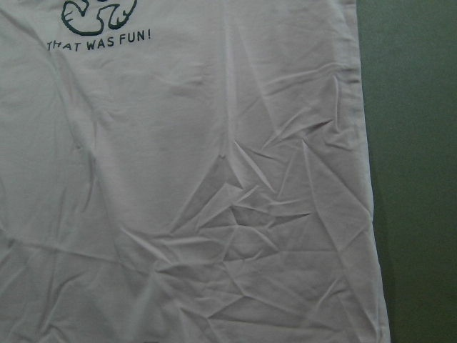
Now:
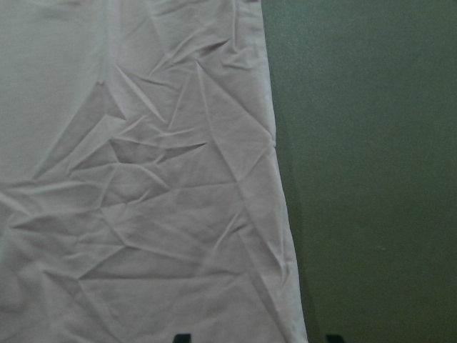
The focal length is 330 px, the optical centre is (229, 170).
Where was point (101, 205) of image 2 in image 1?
[224, 259]
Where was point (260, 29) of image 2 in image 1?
[361, 110]
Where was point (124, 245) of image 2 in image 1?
[243, 295]
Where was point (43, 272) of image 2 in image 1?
[180, 309]
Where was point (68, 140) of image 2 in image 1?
[196, 203]
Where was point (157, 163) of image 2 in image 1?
[268, 228]
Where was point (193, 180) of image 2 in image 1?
[298, 245]
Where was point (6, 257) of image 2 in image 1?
[152, 294]
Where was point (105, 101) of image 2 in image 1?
[225, 171]
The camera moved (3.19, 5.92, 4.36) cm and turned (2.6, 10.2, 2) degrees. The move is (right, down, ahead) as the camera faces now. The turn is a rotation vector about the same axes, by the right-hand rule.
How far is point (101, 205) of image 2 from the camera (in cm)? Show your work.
Match in image 1: (224, 259)
Lens distortion: small
Without the rotation = (224, 259) rotated by (-2.6, -10.2, -2) degrees = (167, 278)
Parallax in y = 278 - 205 = 73 px
Pixels from centre = 278 - 170 = 108 px
Depth = (focal length * move down - pixels from centre * move ahead) / parallax = (330 * 5.92 - 108 * 4.36) / 73 = (1953.6 - 470.88) / 73 = 1482.72 / 73 = 20.3 cm
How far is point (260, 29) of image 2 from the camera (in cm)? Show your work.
Match in image 1: (361, 110)
Lens distortion: small
Without the rotation = (361, 110) rotated by (-2.6, -10.2, -2) degrees = (294, 125)
Parallax in y = 125 - 29 = 96 px
Pixels from centre = 125 - 170 = -45 px
Depth = (focal length * move down - pixels from centre * move ahead) / parallax = (330 * 5.92 - (-45) * 4.36) / 96 = (1953.6 - (-196.2)) / 96 = 2149.8 / 96 = 22.4 cm
